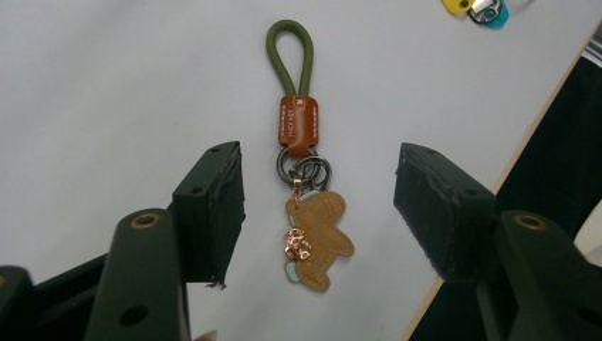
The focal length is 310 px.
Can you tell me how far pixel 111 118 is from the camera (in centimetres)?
19.5

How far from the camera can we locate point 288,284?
0.177 metres

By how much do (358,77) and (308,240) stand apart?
0.398ft

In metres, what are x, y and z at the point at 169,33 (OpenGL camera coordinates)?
(-0.092, 0.096, -0.216)

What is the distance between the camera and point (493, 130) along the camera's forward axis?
0.221 metres

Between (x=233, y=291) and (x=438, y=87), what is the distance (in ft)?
0.649

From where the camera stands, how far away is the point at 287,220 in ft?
0.616

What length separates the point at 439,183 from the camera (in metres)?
0.086

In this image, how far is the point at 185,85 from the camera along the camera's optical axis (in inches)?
8.11

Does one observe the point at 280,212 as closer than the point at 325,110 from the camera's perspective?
Yes

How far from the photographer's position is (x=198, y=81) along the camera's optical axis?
20.8cm

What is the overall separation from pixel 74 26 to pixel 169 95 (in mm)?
86

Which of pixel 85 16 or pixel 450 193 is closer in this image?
pixel 450 193

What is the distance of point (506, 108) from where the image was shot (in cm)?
22.7

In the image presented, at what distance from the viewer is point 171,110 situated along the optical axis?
0.200m

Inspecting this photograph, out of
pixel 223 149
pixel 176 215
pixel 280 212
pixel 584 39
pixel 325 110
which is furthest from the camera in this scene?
pixel 584 39

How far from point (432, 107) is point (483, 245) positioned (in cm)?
16.4

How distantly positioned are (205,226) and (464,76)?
0.757ft

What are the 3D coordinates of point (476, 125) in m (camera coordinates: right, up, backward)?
(0.127, 0.032, -0.220)

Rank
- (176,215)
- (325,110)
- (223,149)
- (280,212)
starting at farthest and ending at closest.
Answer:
(325,110), (280,212), (223,149), (176,215)

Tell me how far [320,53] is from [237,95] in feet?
0.224

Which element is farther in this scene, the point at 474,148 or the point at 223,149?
the point at 474,148

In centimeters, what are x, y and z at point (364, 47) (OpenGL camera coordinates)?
(4.8, 9.1, -22.9)
